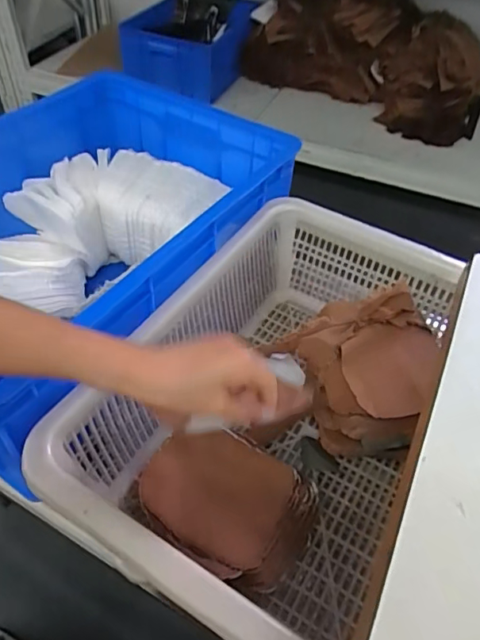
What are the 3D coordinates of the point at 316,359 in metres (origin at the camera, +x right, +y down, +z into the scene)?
(0.083, 0.043, 0.540)

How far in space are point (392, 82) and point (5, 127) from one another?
1.634 meters

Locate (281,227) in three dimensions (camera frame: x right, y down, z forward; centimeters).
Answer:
(5.5, -12.4, 66.6)

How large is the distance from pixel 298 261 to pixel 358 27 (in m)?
1.516

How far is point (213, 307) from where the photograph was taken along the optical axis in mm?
579

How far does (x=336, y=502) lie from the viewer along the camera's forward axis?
0.524 metres

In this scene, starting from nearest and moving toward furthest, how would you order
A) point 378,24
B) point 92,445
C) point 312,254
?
1. point 92,445
2. point 312,254
3. point 378,24

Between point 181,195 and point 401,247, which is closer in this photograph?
point 401,247

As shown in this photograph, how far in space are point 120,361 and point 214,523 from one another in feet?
0.761

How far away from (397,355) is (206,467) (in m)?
0.231

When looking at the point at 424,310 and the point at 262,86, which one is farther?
the point at 262,86

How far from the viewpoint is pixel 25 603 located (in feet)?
2.874

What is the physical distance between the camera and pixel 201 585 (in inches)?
13.74

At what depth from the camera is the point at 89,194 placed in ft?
2.217

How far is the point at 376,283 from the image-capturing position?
65.1 centimetres

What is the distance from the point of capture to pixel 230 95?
205.4 centimetres

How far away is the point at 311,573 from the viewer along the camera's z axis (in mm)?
475

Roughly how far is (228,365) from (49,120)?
569 mm

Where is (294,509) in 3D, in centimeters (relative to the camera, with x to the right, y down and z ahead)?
(5.3, 18.5, 48.9)

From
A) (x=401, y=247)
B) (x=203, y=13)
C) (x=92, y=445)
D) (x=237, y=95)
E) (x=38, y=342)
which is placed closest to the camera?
(x=38, y=342)

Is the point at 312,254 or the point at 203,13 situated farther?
the point at 203,13

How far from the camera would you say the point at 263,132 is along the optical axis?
2.268 feet

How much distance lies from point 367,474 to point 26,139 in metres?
0.616
